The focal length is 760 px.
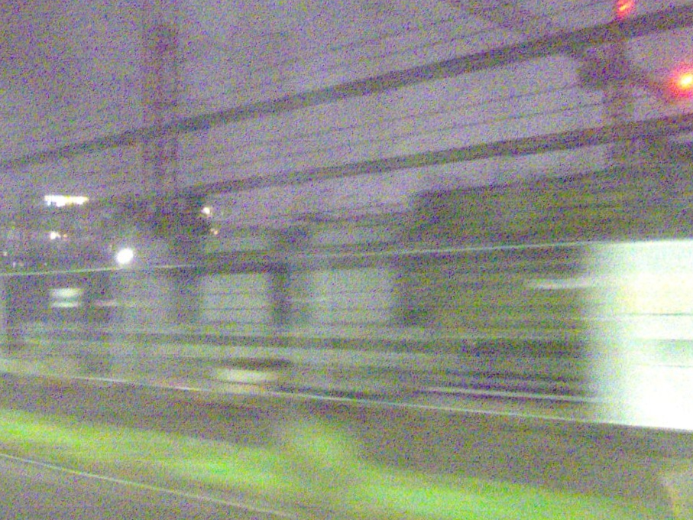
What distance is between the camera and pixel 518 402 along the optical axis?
43.6ft

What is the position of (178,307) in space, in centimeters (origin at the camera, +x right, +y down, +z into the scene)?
(-535, 146, 2392)

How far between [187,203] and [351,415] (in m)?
13.7

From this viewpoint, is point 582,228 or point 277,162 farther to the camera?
point 277,162

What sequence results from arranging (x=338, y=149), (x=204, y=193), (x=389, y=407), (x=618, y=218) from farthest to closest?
1. (x=204, y=193)
2. (x=338, y=149)
3. (x=618, y=218)
4. (x=389, y=407)

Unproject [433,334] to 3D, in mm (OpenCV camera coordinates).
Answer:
(2033, 1775, 19297)

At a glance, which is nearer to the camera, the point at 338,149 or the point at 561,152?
the point at 561,152

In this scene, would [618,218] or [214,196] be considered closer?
[618,218]

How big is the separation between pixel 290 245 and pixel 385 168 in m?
4.14

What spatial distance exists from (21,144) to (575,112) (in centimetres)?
2005

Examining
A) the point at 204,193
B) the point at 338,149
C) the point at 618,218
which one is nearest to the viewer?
the point at 618,218

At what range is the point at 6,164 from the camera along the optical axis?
2691cm

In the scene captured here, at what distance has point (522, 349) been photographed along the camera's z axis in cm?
1831

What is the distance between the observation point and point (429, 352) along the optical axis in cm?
1944

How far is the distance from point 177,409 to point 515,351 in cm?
1001

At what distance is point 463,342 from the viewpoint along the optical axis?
1896 centimetres

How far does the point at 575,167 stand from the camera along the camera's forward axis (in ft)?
58.9

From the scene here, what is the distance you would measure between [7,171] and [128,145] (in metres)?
6.43

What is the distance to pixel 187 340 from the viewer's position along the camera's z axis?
21867mm

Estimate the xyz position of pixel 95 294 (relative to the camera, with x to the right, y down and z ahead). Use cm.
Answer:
(-879, 118, 2586)

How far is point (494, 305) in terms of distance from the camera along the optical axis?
1875 cm

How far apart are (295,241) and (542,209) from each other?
22.1ft

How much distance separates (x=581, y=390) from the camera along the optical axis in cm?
1257
